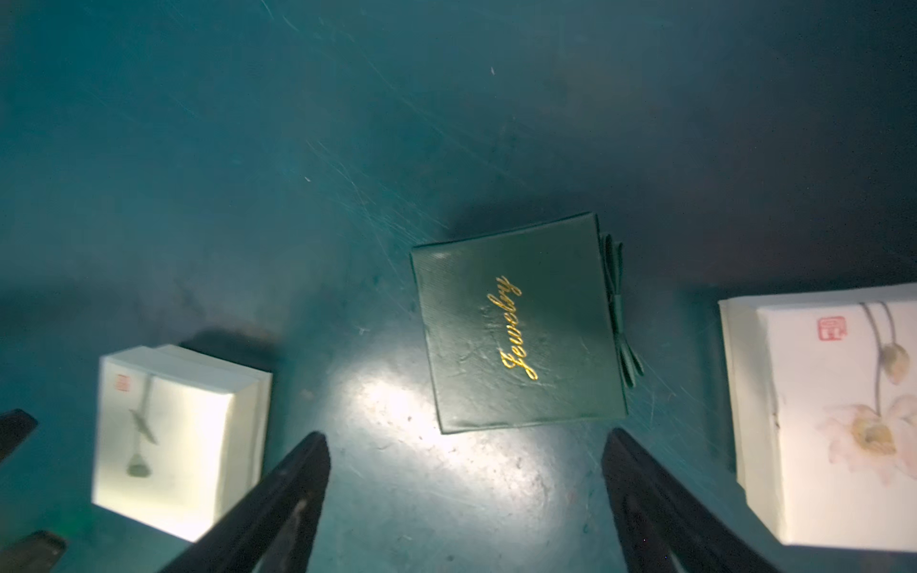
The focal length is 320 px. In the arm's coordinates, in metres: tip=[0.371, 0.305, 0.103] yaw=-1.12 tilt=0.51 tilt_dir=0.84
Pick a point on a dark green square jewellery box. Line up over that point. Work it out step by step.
Dark green square jewellery box: at (533, 359)
Where the gripper would land: (493, 395)
Error right in the image: about 0.017 m
Error up in the image: about 0.017 m
Image right, in the arm's axes = (cos(yaw), sin(yaw)) = (cos(-1.12), sin(-1.12)) = (0.436, -0.900)
Image up, in the arm's axes = (-sin(yaw), cos(yaw)) = (0.900, 0.436)
Move = error right * image right + error up * image up = 0.017 * (0.436, -0.900) + 0.017 * (0.900, 0.436) = (0.023, -0.008) m
New position = tip + move = (0.371, 0.305) + (0.023, -0.008) = (0.394, 0.297) m
Length of the move = sqrt(0.023^2 + (-0.008)^2) = 0.024 m
Lined up to begin with (within 0.02 m)? 0.024 >= 0.02, so no
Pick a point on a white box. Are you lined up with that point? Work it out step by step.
White box: at (183, 404)
Where the gripper would land: (493, 395)
Error right in the image: about -0.175 m
Error up in the image: about -0.017 m
Image right, in the arm's axes = (cos(yaw), sin(yaw)) = (cos(-1.12), sin(-1.12)) = (0.436, -0.900)
Image up, in the arm's axes = (-sin(yaw), cos(yaw)) = (0.900, 0.436)
Move = error right * image right + error up * image up = -0.175 * (0.436, -0.900) + (-0.017) * (0.900, 0.436) = (-0.092, 0.150) m
New position = tip + move = (0.371, 0.305) + (-0.092, 0.150) = (0.279, 0.455) m
Length of the move = sqrt((-0.092)^2 + 0.150^2) = 0.176 m
Lined up (within 0.02 m)? 0.176 >= 0.02, so no
